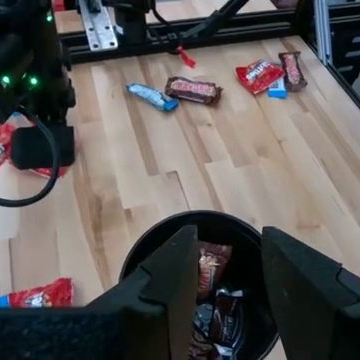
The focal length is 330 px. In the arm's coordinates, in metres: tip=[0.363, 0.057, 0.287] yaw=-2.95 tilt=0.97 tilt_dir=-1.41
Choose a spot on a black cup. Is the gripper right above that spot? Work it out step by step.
Black cup: at (209, 301)
Spot straight below the gripper: (200, 358)
Gap right in the picture ≈ 0.009 m
Gap up in the picture ≈ 0.058 m
Picture right, in the arm's axes = (cos(yaw), sin(yaw)) = (cos(-2.95), sin(-2.95)) = (-0.982, -0.190)
Picture up, in the arm's axes = (-sin(yaw), cos(yaw)) = (0.190, -0.982)
Move = gap right × picture right + gap up × picture up = 0.009 × (-0.982, -0.190) + 0.058 × (0.190, -0.982) = (0.002, -0.059) m
Goal = tip + move = (0.363, 0.057) + (0.002, -0.059) = (0.365, -0.002) m
Length of the move = √(0.002² + (-0.059)²) = 0.059 m
Lined up (within 0.02 m)? 0.059 ≥ 0.02, so no
